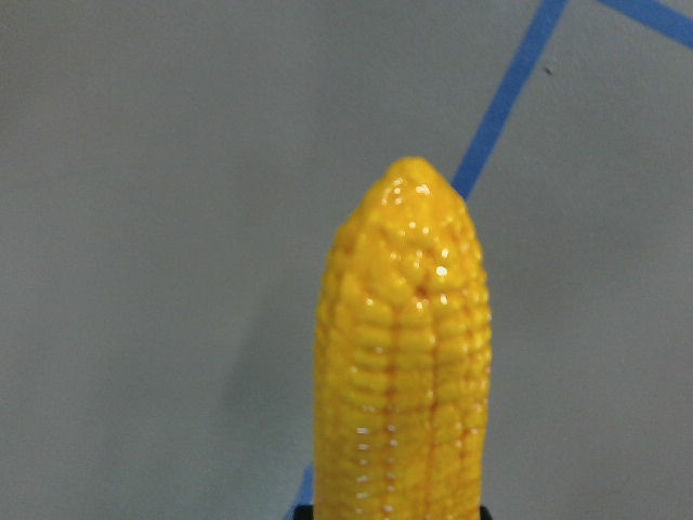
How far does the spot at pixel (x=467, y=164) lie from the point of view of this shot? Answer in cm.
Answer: 22.5 cm
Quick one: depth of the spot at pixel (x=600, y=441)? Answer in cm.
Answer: 24.0 cm
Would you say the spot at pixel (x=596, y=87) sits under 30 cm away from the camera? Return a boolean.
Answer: True
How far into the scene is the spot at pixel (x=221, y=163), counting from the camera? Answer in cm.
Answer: 23.4 cm
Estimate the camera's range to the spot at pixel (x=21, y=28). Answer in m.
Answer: 0.231 m
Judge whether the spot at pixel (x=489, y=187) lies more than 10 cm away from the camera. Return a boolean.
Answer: True
